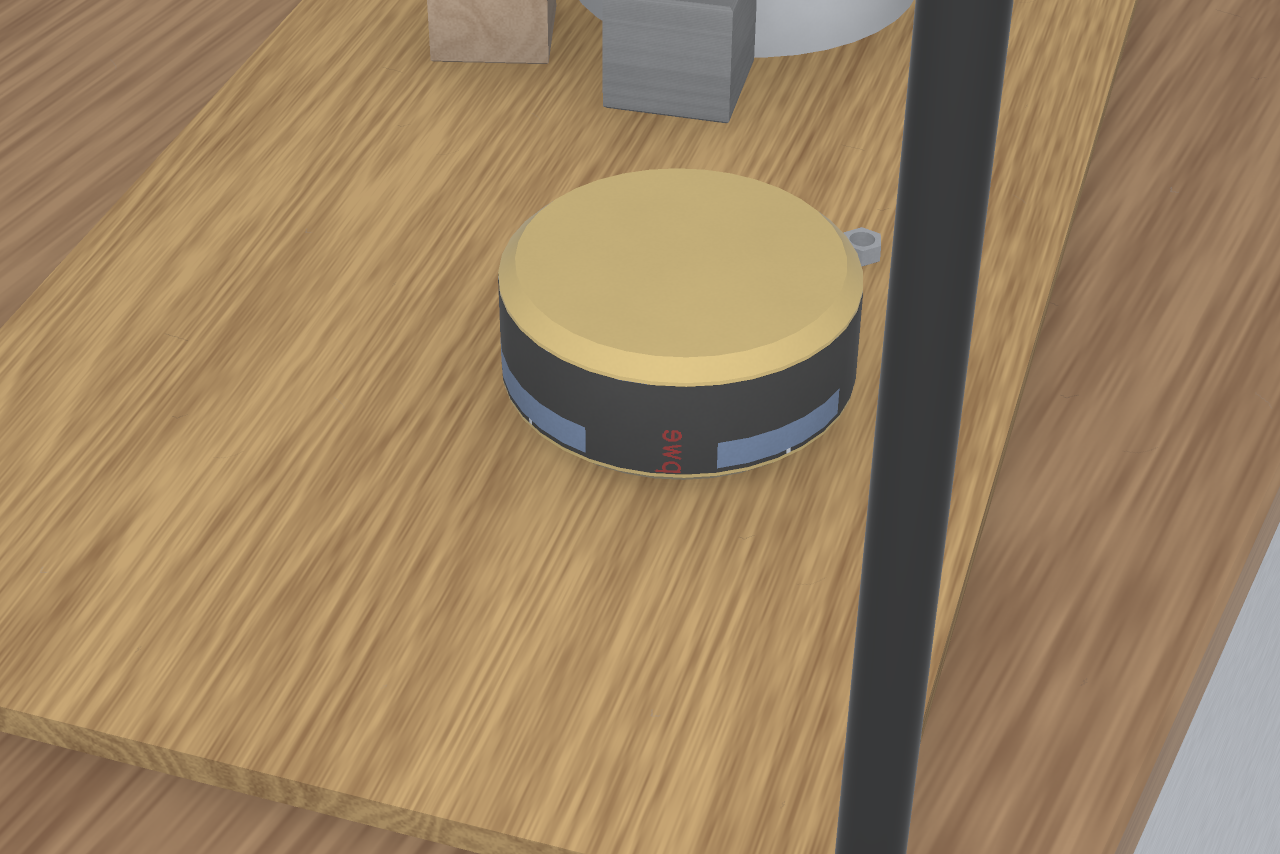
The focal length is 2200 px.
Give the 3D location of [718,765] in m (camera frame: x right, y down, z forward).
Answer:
(0.015, 0.067, 0.434)

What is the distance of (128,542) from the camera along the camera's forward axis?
484 millimetres

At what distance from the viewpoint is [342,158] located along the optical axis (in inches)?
23.93

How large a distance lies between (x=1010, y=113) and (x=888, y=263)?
86 millimetres

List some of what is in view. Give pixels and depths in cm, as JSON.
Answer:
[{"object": "nut", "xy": [865, 245], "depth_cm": 57.4}]

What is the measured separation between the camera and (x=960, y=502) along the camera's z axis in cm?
49.6

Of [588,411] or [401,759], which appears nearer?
[401,759]

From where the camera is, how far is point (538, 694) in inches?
17.66

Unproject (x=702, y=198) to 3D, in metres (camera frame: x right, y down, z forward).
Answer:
(0.015, -0.055, 0.529)

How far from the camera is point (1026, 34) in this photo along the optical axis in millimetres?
665

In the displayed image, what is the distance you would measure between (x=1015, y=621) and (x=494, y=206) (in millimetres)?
193

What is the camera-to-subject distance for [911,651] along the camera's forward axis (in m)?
0.352

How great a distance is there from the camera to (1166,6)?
2.283 feet

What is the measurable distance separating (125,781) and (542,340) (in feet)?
0.431

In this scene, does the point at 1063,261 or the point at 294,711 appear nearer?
the point at 294,711

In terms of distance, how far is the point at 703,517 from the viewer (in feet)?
1.613

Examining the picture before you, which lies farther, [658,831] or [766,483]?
[766,483]
